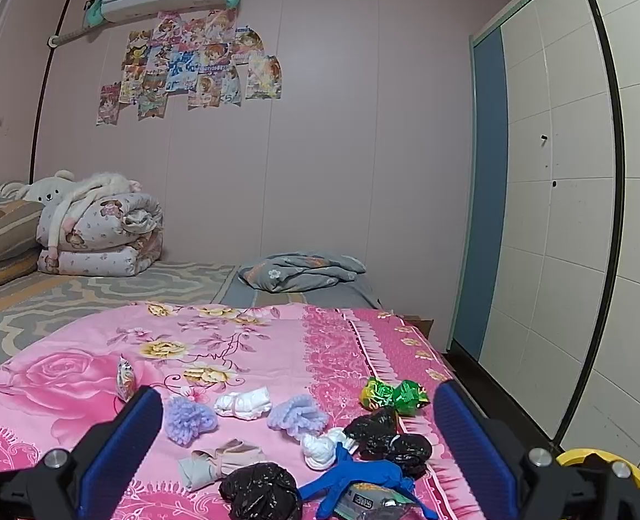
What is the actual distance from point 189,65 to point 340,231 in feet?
4.569

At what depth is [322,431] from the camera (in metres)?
0.426

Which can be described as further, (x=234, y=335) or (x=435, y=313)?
(x=435, y=313)

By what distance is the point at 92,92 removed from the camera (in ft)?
5.559

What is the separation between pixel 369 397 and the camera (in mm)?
492

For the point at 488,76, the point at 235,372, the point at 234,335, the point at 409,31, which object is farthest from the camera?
the point at 409,31

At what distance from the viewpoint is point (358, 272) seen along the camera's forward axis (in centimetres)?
173.8

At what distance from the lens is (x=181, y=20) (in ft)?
5.439

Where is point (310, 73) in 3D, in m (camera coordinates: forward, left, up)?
(1.762, 0.041, 1.093)

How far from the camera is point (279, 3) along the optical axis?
1673mm

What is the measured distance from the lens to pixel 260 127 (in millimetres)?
1806

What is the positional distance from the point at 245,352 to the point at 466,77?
2.067 metres

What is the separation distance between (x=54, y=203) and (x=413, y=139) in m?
2.007

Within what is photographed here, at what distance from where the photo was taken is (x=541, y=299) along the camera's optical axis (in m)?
1.167

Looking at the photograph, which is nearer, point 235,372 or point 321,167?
point 235,372

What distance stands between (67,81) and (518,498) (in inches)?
109.77

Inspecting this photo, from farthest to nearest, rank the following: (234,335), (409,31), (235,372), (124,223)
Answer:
(409,31), (124,223), (234,335), (235,372)

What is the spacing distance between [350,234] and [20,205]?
1.854 m

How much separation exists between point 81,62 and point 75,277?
1626 millimetres

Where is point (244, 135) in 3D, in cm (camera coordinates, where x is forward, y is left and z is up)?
(180.9, 41.8, 72.1)

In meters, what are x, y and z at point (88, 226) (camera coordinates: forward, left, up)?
(1.274, 1.045, 0.176)

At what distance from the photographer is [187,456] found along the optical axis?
338mm

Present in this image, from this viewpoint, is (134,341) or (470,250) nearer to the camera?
(134,341)
